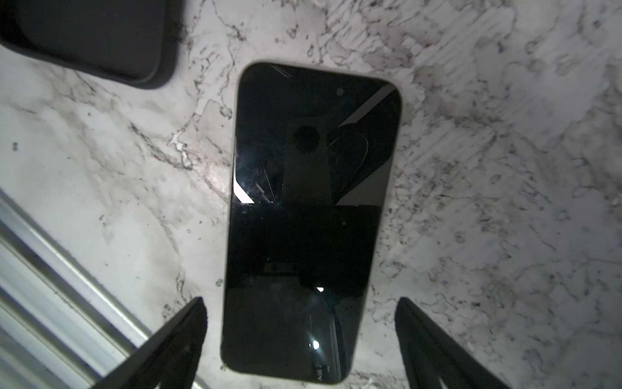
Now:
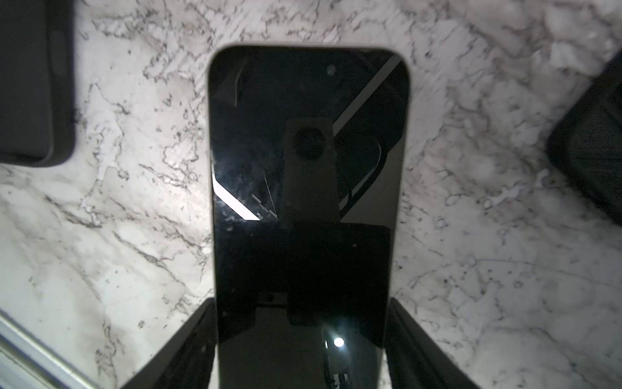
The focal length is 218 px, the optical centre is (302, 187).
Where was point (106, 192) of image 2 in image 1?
[203, 130]
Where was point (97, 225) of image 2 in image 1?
[187, 166]
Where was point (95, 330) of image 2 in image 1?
[167, 283]
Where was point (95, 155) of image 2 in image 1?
[197, 84]
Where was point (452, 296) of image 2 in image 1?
[556, 295]
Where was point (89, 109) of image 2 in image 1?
[198, 27]
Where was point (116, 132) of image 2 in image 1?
[226, 59]
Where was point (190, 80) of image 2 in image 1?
[324, 10]
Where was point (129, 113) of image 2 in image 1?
[245, 39]
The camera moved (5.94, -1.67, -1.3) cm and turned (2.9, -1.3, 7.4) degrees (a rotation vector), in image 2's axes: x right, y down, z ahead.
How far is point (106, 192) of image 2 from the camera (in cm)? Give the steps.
In image 1: (203, 130)
Lens distortion: small
With the camera's turn undone = (203, 130) rotated by (-2.9, 1.3, -7.4) degrees = (204, 155)
Shift in x = 204 - 106 = 98 px
Pixels from centre = 204 - 302 = -98 px
Depth = (focal length * move right - pixels from centre * move ahead) / shift = (218 * 5.94 - (-98) * (-1.3)) / 98 = (1294.92 - 127.4) / 98 = 1167.52 / 98 = 11.9 cm
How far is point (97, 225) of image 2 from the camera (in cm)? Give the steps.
In image 1: (187, 166)
Lens distortion: small
With the camera's turn undone = (187, 166) rotated by (-2.9, 1.3, -7.4) degrees = (192, 192)
Shift in x = 192 - 97 = 95 px
Pixels from centre = 192 - 302 = -110 px
Depth = (focal length * move right - pixels from centre * move ahead) / shift = (218 * 5.94 - (-110) * (-1.3)) / 95 = (1294.92 - 143) / 95 = 1151.92 / 95 = 12.1 cm
